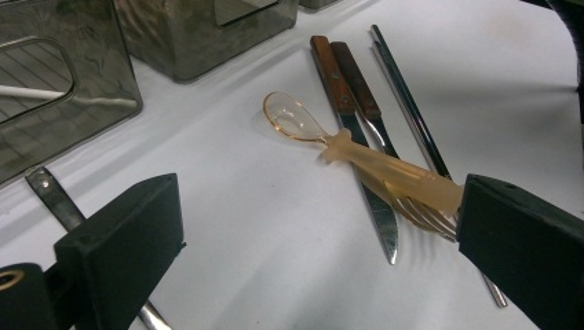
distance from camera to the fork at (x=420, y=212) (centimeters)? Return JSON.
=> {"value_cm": 16.3}
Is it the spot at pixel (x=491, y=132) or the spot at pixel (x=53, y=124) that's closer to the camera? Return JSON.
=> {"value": "spot at pixel (x=53, y=124)"}
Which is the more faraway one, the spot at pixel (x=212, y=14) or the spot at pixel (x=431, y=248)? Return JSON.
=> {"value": "spot at pixel (x=212, y=14)"}
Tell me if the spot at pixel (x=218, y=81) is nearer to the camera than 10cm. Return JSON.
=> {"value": false}
